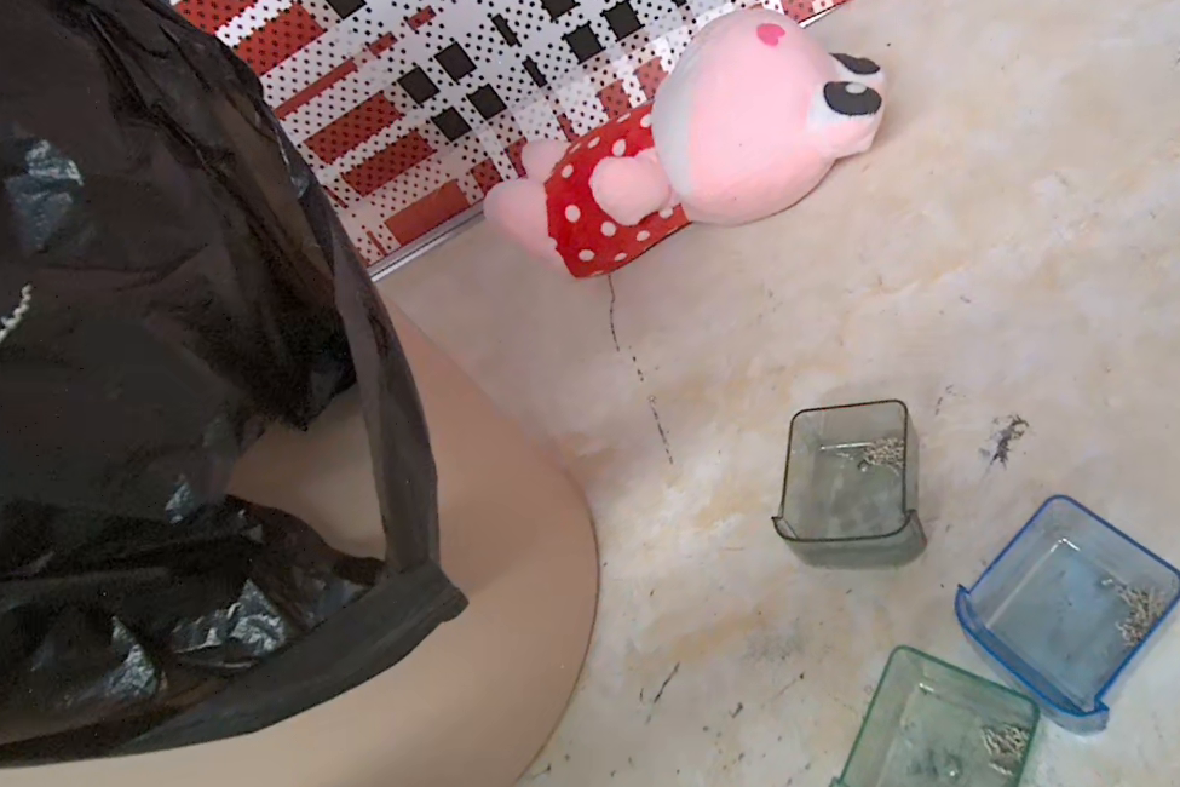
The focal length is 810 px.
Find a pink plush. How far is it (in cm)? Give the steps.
Location: (765, 105)
Edges: (539, 256), (838, 54)
Span in pixels = sqrt((838 - 539)^2 + (256 - 54)^2) = 361 px
Actual span: about 17.8 cm
Distance from the camera = focal length * actual span / span in pixels = 810 * 17.8 / 361 = 39.9 cm
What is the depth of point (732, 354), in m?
0.416
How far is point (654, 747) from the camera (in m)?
0.335
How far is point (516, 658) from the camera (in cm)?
32.6
